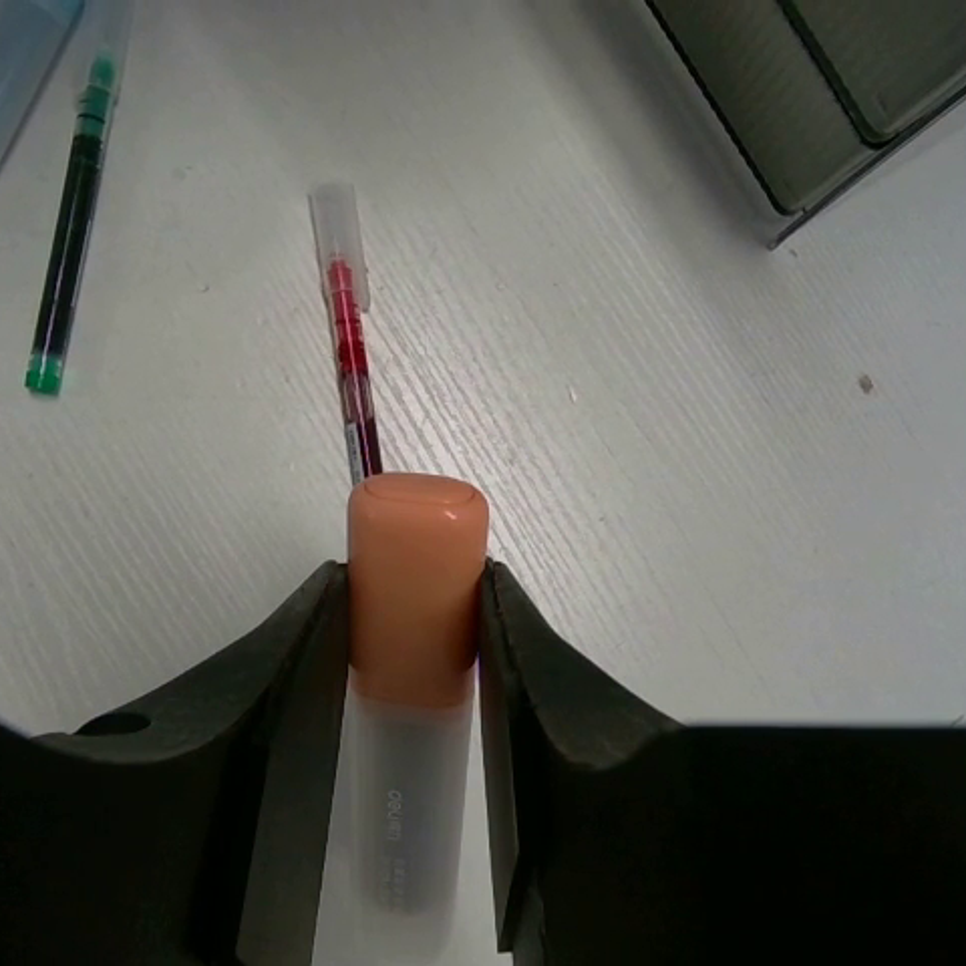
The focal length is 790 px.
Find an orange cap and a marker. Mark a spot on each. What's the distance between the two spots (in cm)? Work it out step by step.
Orange cap: pixel (419, 528), depth ≈ 12.8 cm
Marker: pixel (107, 29), depth ≈ 26.7 cm
Difference across the image ≈ 20.0 cm
Depth difference = 26.7 - 12.8 = 13.9 cm
Straight-line distance = sqrt(difference across the image^2 + depth difference^2) = sqrt(20.0^2 + 13.9^2) = 24.4 cm
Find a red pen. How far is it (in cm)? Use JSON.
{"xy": [335, 212], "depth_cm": 26.6}
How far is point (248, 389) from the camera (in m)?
0.261
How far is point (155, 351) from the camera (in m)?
0.258
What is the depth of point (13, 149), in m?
0.259
